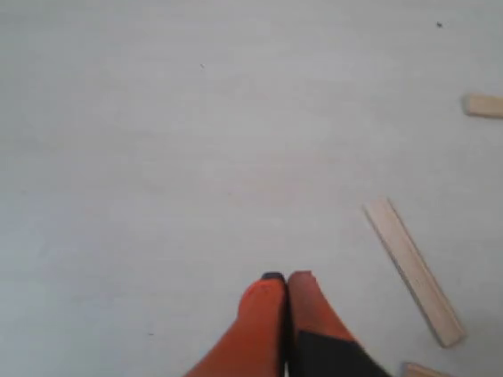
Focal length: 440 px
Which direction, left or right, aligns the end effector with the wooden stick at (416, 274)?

Going by the photo, right.

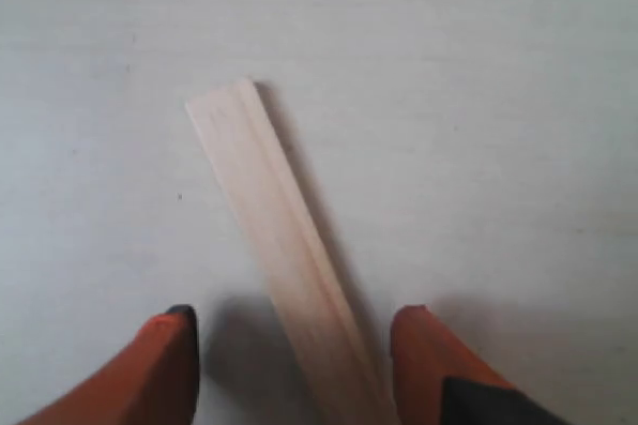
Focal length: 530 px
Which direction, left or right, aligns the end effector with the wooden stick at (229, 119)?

Going by the photo, left.

